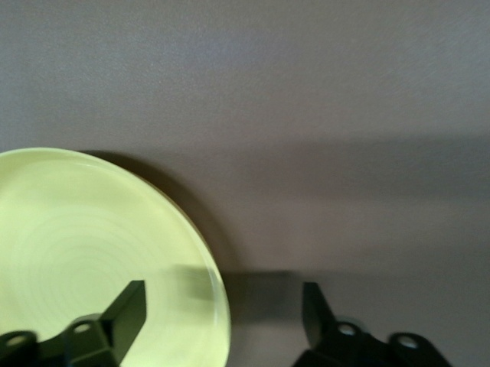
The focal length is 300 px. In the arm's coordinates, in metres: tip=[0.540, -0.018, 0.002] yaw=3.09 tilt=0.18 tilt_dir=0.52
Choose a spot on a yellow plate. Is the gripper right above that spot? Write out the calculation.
Yellow plate: at (87, 228)
Where the gripper would land: (227, 292)
Gap right in the image ≈ -0.082 m
Gap up in the image ≈ 0.033 m
Image right, in the arm's axes = (cos(yaw), sin(yaw)) = (cos(3.09), sin(3.09)) = (-0.999, 0.052)
Image up, in the arm's axes = (-sin(yaw), cos(yaw)) = (-0.052, -0.999)
Move = gap right * image right + gap up * image up = -0.082 * (-0.999, 0.052) + 0.033 * (-0.052, -0.999) = (0.080, -0.037) m
Goal = tip + move = (0.540, -0.018) + (0.080, -0.037) = (0.620, -0.055) m
Length of the move = sqrt(0.080^2 + (-0.037)^2) = 0.088 m
Lined up (within 0.02 m)? 0.088 >= 0.02, so no
